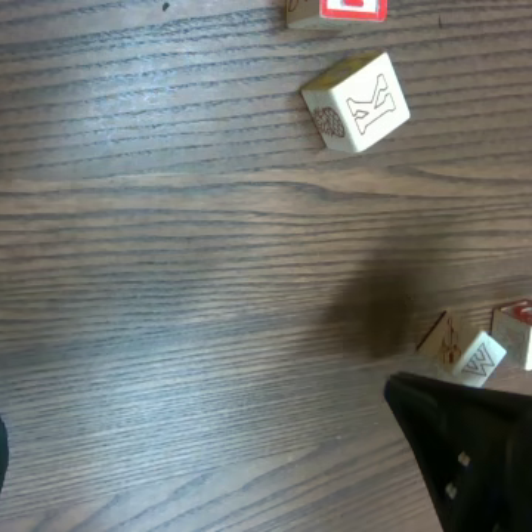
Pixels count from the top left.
Query: If this photo were rotated 90 degrees clockwise, would the pale block near (466, 352) end up below or above the small cube near (355, 98)?
Result: Below
Query: Sorting the pale block near (466, 352) and the small cube near (355, 98) by pixel x in ascending order, which comes first, the pale block near (466, 352) or the small cube near (355, 98)?
Result: The small cube
Query: Suppose someone stood far beyond both objects, looking straight back toward the camera. Which would be nearer to them, the small cube near (355, 98) or the pale block near (466, 352)?
Result: The pale block
